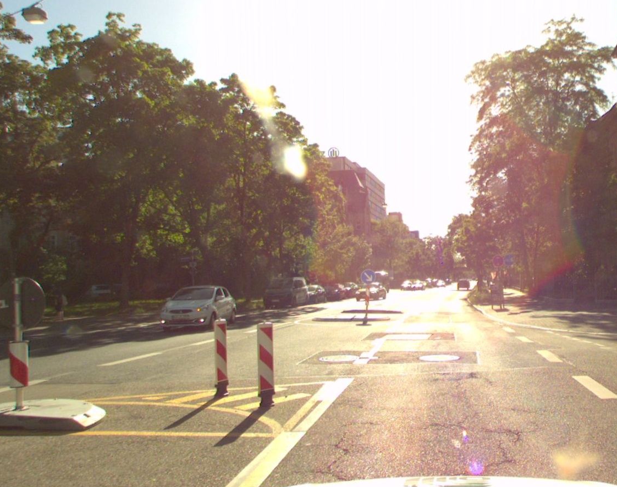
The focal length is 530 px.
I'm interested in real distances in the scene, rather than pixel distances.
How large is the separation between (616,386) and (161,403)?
19.7ft

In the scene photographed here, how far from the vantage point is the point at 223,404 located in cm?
721

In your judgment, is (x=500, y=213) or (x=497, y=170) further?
(x=500, y=213)

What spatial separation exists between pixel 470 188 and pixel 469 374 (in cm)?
3573

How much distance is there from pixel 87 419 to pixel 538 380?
18.6ft

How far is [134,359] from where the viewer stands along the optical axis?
1174cm

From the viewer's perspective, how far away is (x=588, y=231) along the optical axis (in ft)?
87.2

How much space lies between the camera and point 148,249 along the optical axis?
140 feet

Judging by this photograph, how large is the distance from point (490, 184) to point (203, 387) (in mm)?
36794

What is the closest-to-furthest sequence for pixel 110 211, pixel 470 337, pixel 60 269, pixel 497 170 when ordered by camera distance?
pixel 470 337, pixel 110 211, pixel 497 170, pixel 60 269

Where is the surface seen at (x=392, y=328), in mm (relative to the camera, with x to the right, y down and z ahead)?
(2677, 2618, 16245)

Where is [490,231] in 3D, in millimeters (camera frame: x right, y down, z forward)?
(15132, -1075, 42086)

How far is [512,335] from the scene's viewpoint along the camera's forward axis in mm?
13397

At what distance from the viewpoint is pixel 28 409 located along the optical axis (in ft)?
22.3

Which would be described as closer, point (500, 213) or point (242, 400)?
point (242, 400)

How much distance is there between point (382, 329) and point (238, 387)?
8807mm

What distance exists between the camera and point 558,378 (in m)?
7.15

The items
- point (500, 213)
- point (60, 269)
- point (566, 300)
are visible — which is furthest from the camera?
point (60, 269)

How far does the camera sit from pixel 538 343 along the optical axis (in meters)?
11.2

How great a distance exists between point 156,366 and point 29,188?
56.2 ft

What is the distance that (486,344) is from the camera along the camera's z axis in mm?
11598

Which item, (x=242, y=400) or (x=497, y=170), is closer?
(x=242, y=400)

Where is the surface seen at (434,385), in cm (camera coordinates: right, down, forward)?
(179, 198, 724)
